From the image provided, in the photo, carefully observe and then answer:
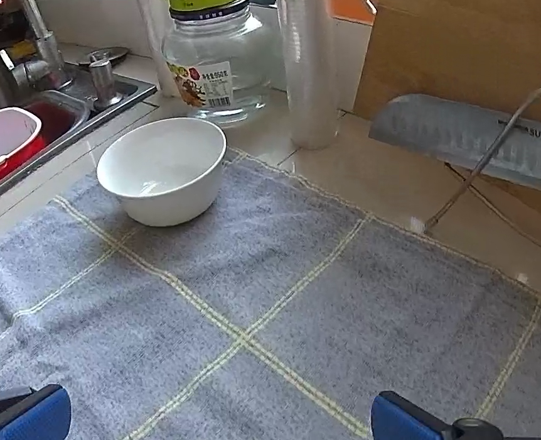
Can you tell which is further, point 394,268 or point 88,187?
point 88,187

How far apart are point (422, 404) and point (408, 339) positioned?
46 mm

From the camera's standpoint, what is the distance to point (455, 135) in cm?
32.2

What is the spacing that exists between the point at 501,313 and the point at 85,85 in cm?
62.9

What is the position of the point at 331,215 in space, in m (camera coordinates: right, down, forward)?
(0.048, -0.004, 0.368)

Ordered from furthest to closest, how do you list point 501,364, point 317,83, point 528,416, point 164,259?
point 317,83 → point 164,259 → point 501,364 → point 528,416

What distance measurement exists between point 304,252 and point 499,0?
0.24m

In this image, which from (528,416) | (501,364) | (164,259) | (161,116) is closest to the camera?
(528,416)

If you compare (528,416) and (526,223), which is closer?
(528,416)

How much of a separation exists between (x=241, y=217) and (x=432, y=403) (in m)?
0.20

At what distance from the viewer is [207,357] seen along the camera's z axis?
0.29 metres

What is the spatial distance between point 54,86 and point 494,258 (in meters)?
0.66

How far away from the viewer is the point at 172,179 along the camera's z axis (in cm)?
41.8

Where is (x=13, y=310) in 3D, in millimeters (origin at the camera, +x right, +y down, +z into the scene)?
(-205, 68, 330)

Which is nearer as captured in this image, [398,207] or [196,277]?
[196,277]

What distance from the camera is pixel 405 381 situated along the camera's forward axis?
265 mm

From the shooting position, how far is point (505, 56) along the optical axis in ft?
0.92

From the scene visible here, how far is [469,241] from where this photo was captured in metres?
0.34

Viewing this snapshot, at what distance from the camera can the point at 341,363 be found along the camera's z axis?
0.28 metres

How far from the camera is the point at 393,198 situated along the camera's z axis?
0.39 metres

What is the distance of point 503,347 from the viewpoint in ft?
0.90

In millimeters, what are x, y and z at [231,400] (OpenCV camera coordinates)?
(-22, 107, 264)
